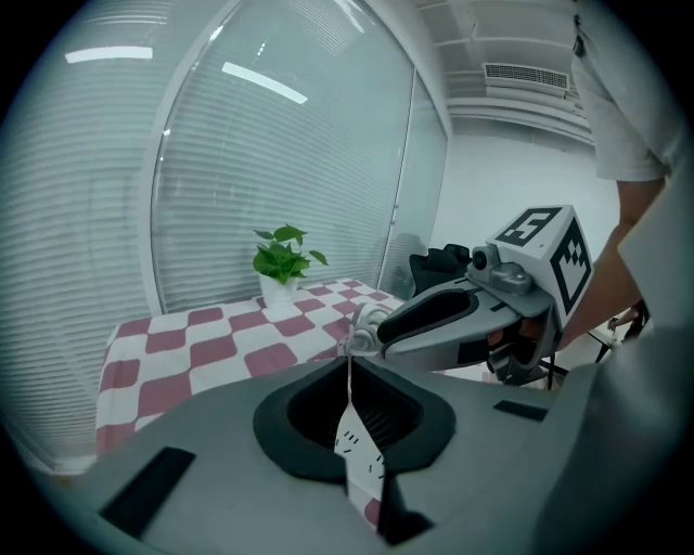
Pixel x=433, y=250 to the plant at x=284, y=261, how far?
Around 45.3 inches.
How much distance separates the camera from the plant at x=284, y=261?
Around 15.4 inches.
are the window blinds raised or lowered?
The blinds are lowered behind the glass.
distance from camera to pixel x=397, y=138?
Around 30.4 inches.
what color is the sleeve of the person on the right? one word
White
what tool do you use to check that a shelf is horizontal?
A spirit level
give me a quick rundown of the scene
A table with a checkered cloth stands by a glass partition, with a leafy plant in a white pot on it. In front, a grey gripper with black pads fills the bottom of the view, and a second one carrying a cube with black-and-white markers comes in from the right. A person is partly visible at the right edge.
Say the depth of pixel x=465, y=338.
Around 3.6 inches.
